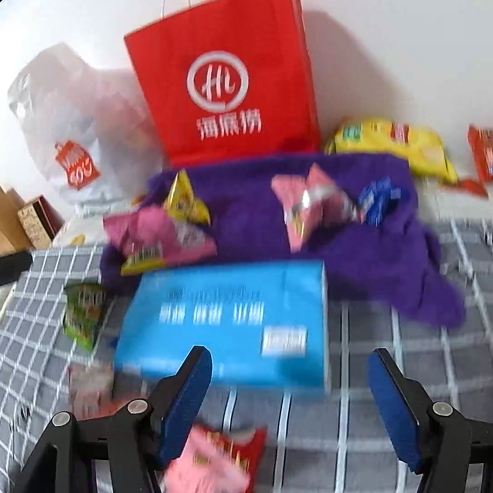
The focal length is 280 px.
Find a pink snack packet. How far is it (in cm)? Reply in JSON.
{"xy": [312, 200], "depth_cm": 24.9}
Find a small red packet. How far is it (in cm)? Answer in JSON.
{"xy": [243, 447], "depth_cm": 16.2}
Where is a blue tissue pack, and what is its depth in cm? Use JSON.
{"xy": [259, 318], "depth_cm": 17.5}
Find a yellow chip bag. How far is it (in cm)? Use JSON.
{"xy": [373, 135], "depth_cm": 35.0}
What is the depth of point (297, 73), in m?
0.265
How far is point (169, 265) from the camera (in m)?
0.259
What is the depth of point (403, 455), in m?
0.067
